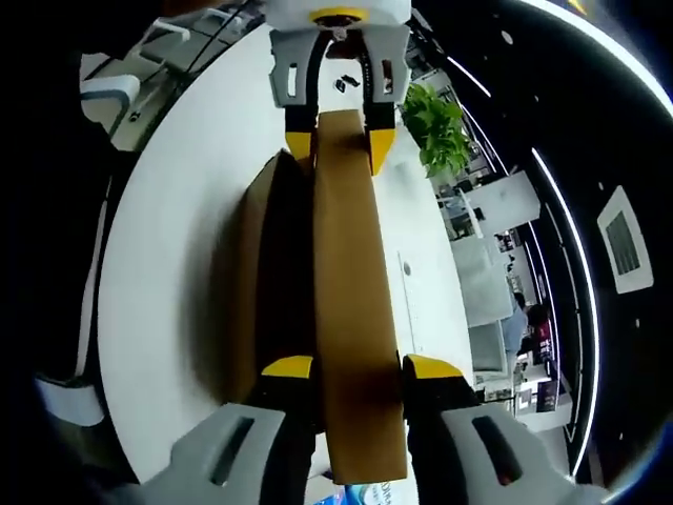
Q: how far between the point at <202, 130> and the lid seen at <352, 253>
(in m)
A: 0.316 metres
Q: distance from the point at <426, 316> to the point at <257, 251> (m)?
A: 0.527 metres
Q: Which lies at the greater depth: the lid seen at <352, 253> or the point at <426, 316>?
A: The point at <426, 316>
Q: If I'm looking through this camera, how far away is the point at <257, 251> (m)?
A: 0.181 metres
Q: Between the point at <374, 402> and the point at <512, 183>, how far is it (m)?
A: 6.101 metres
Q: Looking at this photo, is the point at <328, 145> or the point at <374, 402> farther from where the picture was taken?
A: The point at <328, 145>
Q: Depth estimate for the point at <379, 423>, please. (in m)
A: 0.082 metres
